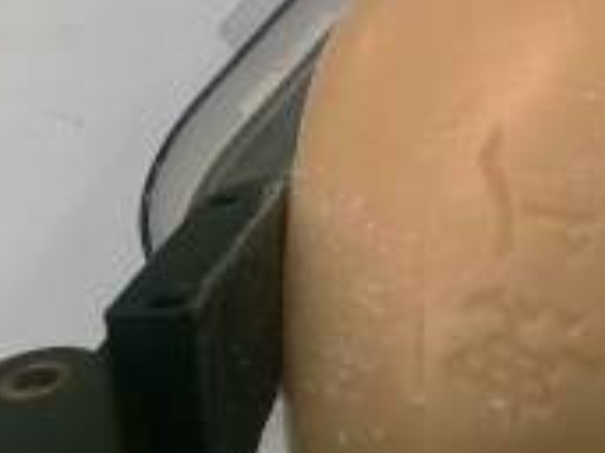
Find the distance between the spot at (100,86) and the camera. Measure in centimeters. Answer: approx. 25.5 cm
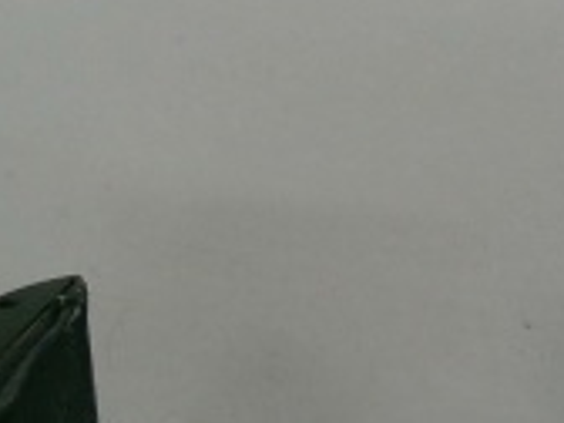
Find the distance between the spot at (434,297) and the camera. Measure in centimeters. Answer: approx. 15.0 cm
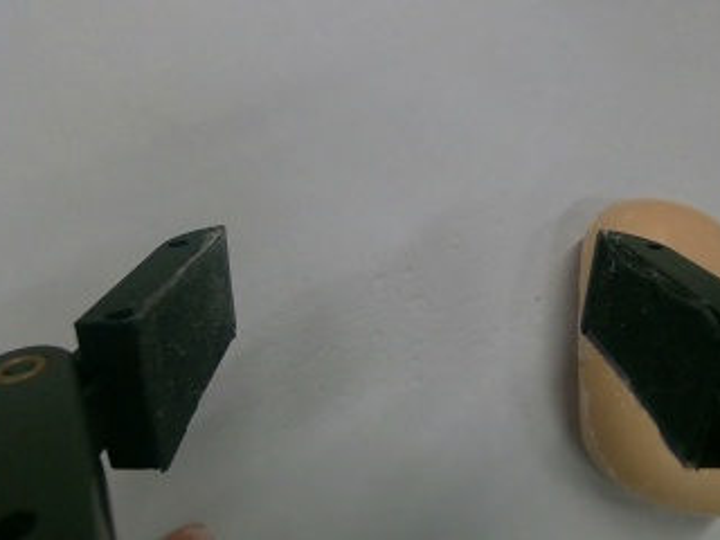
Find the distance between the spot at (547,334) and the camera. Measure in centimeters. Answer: approx. 15.1 cm
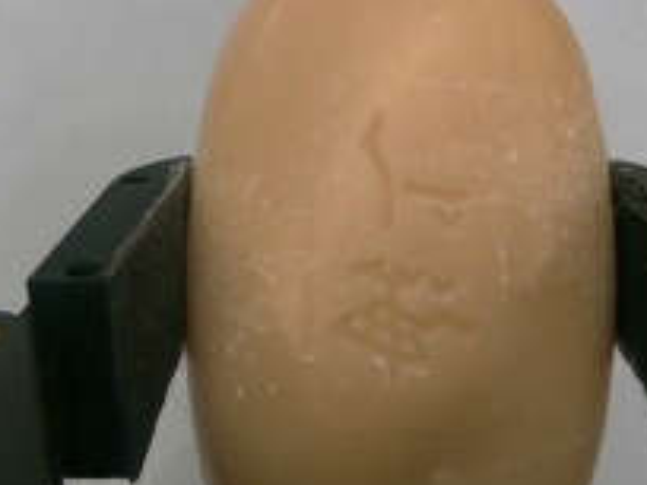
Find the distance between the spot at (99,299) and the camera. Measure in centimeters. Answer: approx. 7.3 cm
